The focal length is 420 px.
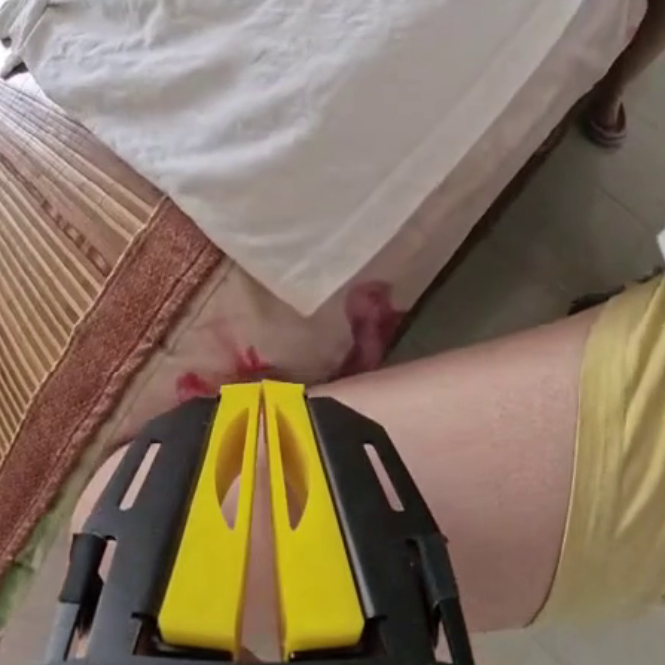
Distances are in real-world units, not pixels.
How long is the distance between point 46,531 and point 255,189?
287 millimetres

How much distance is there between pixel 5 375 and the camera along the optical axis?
0.272 metres

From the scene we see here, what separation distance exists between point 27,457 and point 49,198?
21.6 cm

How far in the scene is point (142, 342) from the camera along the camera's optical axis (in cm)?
23.4

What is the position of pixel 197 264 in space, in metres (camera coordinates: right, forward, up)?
(-0.076, 0.232, 0.041)

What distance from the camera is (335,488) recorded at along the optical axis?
0.086m

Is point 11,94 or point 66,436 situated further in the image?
point 11,94

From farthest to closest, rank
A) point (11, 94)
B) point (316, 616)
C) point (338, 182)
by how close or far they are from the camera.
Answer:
point (11, 94) → point (338, 182) → point (316, 616)

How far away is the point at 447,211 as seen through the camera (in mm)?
276

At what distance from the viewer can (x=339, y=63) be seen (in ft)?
0.752

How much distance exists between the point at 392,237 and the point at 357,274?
0.099 feet

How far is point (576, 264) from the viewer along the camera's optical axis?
2.471 feet

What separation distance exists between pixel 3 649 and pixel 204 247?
0.452 meters

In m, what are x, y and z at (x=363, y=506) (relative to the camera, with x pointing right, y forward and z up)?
(0.007, 0.082, -0.035)

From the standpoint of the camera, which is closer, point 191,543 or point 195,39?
point 191,543

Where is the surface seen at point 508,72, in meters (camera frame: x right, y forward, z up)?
(0.123, 0.246, 0.173)

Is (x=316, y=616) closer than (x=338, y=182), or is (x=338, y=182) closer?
(x=316, y=616)

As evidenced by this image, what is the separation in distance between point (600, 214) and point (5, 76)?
1021mm

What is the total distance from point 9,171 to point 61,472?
0.315 meters

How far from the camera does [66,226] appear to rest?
11.01 inches

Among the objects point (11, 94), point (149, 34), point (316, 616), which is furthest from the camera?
point (11, 94)

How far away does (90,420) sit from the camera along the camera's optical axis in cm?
23.4

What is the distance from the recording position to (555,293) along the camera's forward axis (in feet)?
2.478
